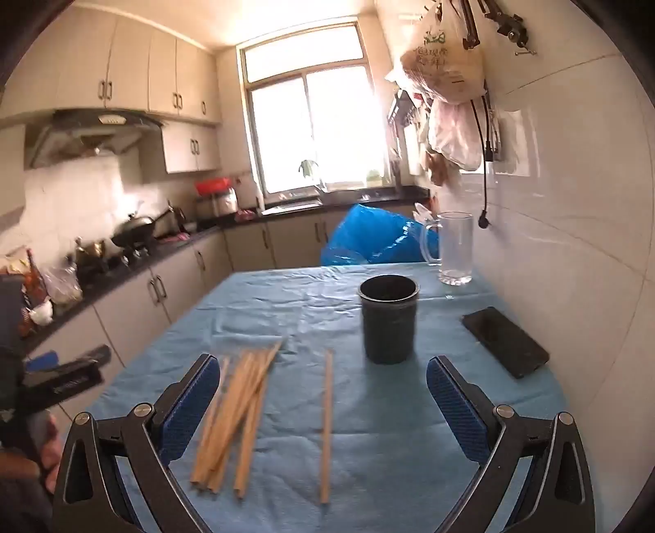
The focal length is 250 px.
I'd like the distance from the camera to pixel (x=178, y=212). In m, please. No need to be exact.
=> 1.74
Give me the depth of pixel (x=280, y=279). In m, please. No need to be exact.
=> 0.68
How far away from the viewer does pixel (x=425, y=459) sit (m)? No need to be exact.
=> 0.19
